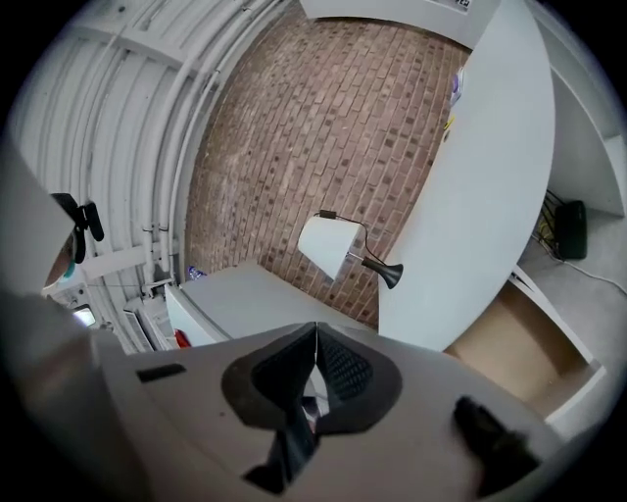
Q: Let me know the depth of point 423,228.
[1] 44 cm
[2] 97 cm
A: 1
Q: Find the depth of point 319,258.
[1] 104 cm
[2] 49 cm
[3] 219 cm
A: 2
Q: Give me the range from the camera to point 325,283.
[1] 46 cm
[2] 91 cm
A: 2
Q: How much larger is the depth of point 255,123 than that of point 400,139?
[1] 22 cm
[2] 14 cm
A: 1
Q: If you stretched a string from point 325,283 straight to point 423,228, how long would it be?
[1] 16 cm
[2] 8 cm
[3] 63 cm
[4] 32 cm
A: 3
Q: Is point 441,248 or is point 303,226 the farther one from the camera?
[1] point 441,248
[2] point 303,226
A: 2
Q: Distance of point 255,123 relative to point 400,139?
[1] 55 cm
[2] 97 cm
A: 2
